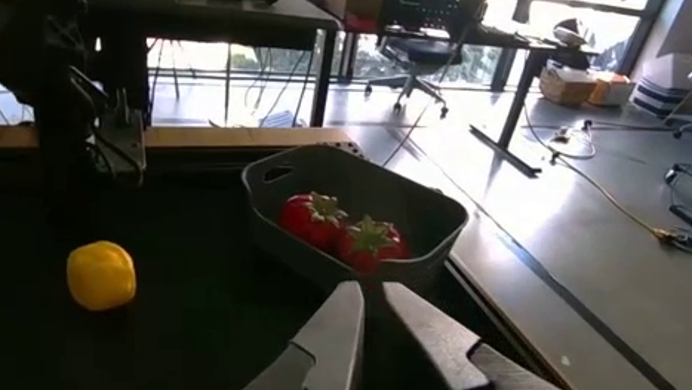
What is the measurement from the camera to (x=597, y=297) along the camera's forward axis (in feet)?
6.699

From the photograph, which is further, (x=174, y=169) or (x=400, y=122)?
(x=400, y=122)

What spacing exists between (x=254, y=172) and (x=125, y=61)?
0.483 meters

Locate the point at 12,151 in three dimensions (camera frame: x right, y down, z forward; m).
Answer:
(-0.394, -0.051, 0.558)

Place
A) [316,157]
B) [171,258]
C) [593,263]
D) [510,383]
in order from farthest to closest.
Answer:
[593,263]
[316,157]
[171,258]
[510,383]

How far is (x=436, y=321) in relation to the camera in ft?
0.272

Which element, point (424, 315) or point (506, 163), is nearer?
point (424, 315)

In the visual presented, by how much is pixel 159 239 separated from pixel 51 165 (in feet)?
0.493

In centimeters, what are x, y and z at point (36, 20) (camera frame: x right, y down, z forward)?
(-29.6, -16.7, 45.8)

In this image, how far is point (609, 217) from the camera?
2741 mm

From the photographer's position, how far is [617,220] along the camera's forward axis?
2.717 metres

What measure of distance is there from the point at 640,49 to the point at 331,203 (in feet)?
17.805

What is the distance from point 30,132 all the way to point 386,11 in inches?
75.48

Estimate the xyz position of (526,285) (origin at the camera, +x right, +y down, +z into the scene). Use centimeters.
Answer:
(76.2, 38.3, 203.6)

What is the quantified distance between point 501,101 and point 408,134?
1.220 metres

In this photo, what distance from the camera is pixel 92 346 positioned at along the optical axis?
35.4 cm

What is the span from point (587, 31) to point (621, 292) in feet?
10.728

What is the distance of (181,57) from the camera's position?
131.10 inches

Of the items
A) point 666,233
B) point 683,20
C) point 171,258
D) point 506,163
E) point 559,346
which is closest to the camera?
point 171,258

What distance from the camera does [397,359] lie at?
8.6 centimetres

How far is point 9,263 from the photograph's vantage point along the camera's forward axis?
16.48 inches

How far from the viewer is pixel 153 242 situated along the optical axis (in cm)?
48.1

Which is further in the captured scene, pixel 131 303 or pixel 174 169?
pixel 174 169
